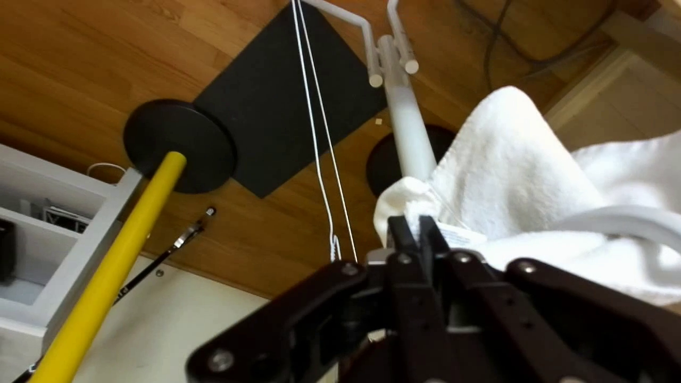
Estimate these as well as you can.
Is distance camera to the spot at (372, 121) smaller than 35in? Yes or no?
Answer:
no
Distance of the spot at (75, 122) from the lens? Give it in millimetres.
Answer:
I'd say 1252mm.
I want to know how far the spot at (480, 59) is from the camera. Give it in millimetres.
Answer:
1141mm.
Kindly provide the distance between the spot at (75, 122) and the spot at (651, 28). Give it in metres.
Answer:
Around 1.646m, point to point.
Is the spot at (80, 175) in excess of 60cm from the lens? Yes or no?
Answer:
yes
